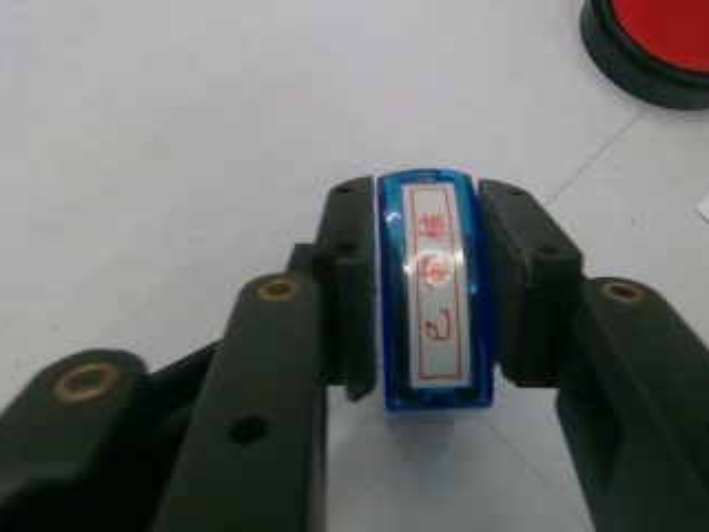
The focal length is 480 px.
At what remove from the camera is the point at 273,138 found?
0.530 ft

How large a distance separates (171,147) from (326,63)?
6.1cm

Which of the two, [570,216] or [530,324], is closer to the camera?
[530,324]

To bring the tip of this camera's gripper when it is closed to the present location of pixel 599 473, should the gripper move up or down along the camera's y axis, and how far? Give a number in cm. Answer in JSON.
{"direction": "down", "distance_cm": 3.6}

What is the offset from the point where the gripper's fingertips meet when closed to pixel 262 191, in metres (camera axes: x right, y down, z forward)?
(-0.042, -0.019, 0.048)

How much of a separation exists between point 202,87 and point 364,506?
14.2 centimetres

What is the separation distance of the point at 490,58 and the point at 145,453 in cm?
16.7

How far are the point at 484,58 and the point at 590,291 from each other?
125mm

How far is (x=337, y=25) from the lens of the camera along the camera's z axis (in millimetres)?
177

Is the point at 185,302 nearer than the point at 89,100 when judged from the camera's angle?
Yes

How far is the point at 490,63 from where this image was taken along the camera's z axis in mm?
172

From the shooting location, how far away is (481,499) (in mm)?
124

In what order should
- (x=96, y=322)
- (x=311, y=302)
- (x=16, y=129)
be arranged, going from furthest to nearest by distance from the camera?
(x=16, y=129)
(x=96, y=322)
(x=311, y=302)

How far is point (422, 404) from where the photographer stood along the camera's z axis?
9.4cm

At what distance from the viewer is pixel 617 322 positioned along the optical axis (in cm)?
6.9

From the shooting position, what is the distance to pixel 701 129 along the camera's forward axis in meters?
0.162

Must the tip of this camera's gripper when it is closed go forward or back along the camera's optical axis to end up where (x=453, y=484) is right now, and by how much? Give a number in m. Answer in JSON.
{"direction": "forward", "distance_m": 0.019}

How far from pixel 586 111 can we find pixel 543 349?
0.381 feet

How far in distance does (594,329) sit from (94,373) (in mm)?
70

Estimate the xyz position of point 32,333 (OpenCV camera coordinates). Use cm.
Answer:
(-8.9, 1.9, 14.0)

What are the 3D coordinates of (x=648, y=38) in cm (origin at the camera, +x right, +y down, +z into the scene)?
(10.4, -8.0, 16.1)

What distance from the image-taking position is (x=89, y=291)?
0.474 feet

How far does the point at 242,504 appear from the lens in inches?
1.83

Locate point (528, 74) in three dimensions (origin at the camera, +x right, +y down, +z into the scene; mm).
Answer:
(64, -70, 170)

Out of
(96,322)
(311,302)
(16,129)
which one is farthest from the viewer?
(16,129)

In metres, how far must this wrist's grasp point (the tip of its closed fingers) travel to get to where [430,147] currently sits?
0.065

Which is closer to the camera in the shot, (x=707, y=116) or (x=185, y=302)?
(x=185, y=302)
